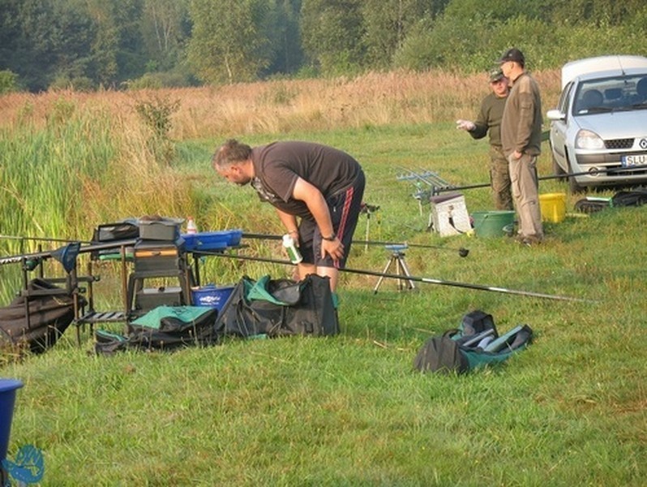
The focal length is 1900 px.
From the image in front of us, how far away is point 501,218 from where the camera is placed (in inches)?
739

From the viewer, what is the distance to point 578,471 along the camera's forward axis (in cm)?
795

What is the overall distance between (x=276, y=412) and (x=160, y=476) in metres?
1.38

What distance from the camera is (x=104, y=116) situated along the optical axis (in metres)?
28.1

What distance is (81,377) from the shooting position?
11122 mm

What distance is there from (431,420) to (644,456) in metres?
1.33

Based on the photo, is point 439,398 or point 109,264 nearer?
point 439,398

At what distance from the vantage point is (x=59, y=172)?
24724 millimetres

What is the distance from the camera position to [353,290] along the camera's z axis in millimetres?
16206

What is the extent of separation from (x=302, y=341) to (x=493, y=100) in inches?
342

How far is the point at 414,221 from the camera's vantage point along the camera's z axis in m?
20.9

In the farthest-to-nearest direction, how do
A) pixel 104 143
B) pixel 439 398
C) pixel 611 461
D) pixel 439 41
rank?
pixel 439 41, pixel 104 143, pixel 439 398, pixel 611 461

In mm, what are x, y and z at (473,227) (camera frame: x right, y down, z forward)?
(1503, -159, 19094)

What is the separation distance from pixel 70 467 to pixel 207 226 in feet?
47.0

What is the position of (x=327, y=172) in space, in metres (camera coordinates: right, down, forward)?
(0.02, -0.46, 12.36)

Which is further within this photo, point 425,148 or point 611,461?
point 425,148

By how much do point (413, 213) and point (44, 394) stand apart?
11548mm

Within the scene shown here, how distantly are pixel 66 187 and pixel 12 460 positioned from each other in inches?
674

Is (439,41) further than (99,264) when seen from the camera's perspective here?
Yes

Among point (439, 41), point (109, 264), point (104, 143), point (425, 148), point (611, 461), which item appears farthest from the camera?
point (439, 41)

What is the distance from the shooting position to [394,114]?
145ft

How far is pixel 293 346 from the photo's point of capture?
460 inches

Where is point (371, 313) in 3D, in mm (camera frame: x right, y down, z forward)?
(352, 512, 13863)
